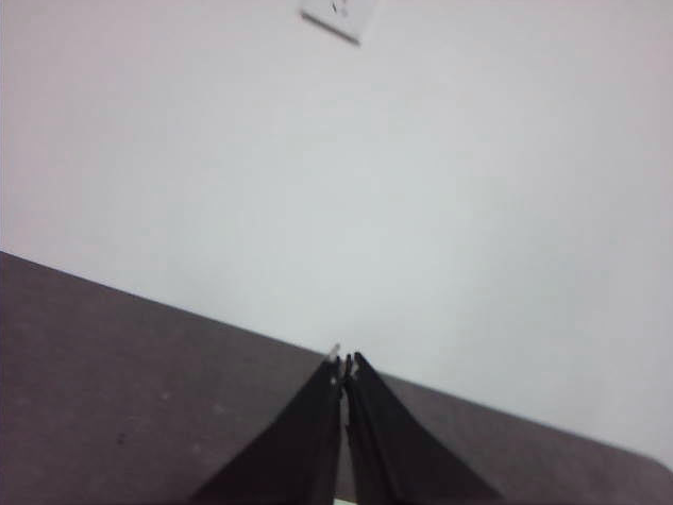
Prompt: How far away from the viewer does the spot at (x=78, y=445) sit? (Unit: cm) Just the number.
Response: 47.3

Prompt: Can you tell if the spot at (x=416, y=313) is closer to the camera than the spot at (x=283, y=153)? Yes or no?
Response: No

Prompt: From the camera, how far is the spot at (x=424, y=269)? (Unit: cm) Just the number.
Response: 78.7

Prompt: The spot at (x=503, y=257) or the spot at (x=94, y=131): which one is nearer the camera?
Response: spot at (x=94, y=131)

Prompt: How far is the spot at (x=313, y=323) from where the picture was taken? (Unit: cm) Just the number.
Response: 79.6

